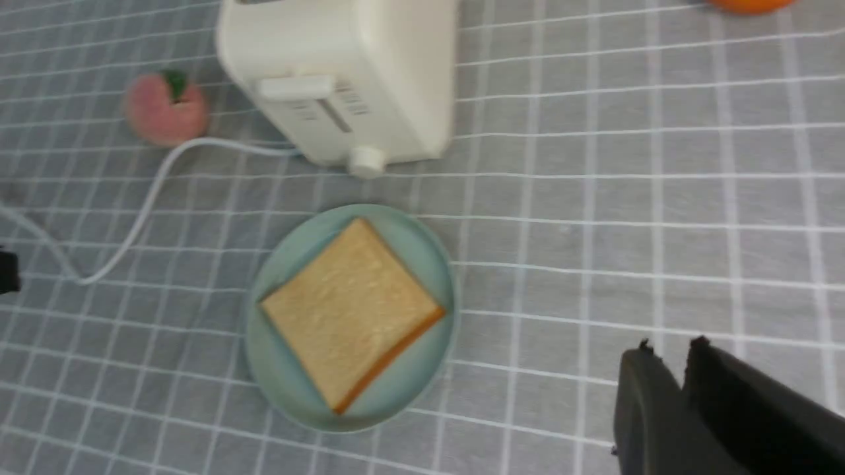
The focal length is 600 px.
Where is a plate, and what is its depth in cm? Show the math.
Pixel: (403, 381)
Edge pixels: (298, 422), (403, 213)
Size in the image = √((403 − 298)² + (422 − 213)²) = 234 px
True size ≈ 18.5 cm
Depth = focal length × true size / size in the image = 600 × 18.5 / 234 = 47.4 cm
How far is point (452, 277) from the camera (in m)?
0.474
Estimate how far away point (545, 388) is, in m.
0.427
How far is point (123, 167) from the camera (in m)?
0.657
